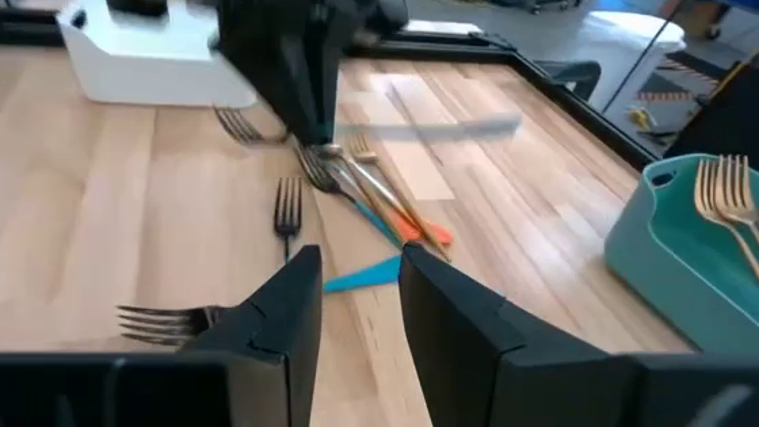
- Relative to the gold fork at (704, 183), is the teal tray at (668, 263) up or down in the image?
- Down.
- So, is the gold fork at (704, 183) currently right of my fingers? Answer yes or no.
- Yes.
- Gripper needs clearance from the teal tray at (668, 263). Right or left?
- Left.
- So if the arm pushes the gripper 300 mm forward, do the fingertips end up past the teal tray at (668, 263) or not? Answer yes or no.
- Yes.
